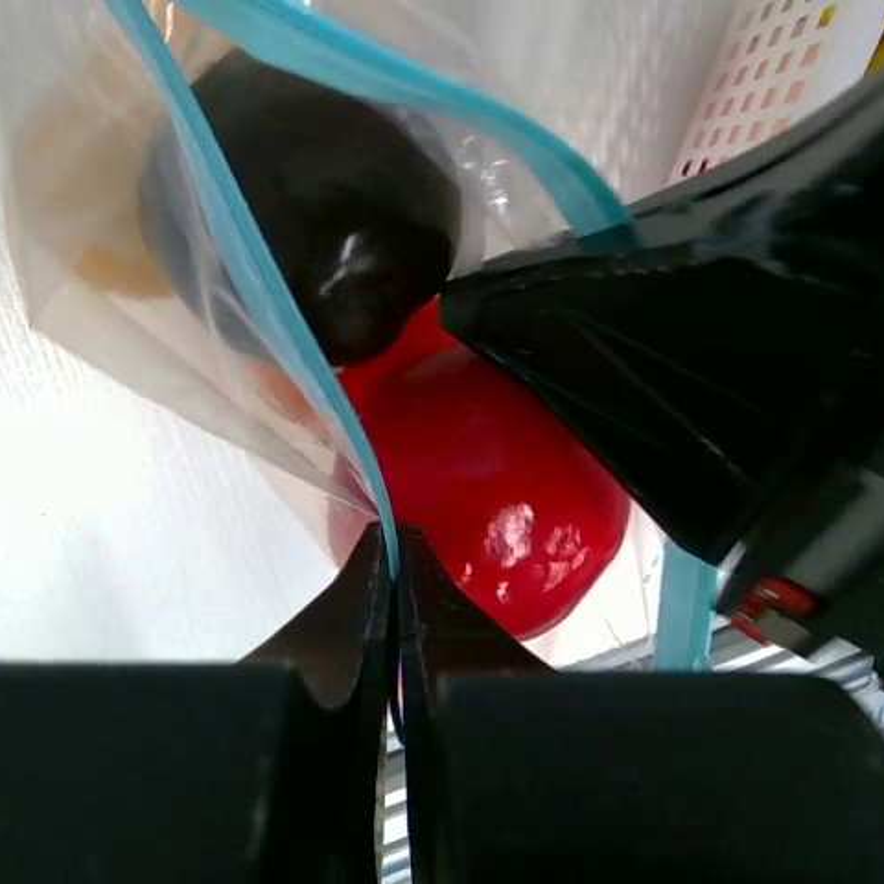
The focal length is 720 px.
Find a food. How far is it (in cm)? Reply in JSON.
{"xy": [356, 210], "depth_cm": 15.8}
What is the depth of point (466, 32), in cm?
24.7
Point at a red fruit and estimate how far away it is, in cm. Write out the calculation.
Pixel: (523, 516)
Edge pixels: (389, 377), (588, 587)
Size in the image = √((588 - 389)² + (587 - 377)²) = 289 px
Actual size ≈ 6.7 cm
Distance = focal length × actual size / size in the image = 720 × 6.7 / 289 = 16.7 cm
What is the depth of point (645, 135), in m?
0.283
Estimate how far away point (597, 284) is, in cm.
12.3
